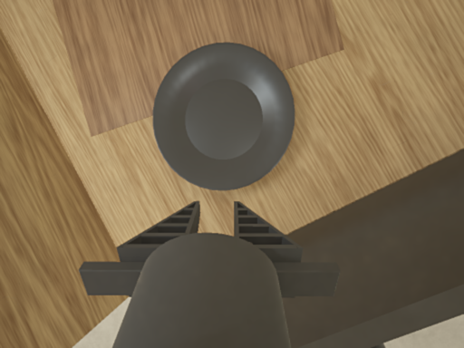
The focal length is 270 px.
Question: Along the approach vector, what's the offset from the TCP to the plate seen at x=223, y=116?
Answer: 21.7cm

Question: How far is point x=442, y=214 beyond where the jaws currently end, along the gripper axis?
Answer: 9.4cm

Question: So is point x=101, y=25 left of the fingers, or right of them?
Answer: Left

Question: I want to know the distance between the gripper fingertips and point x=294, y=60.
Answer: 26.1cm

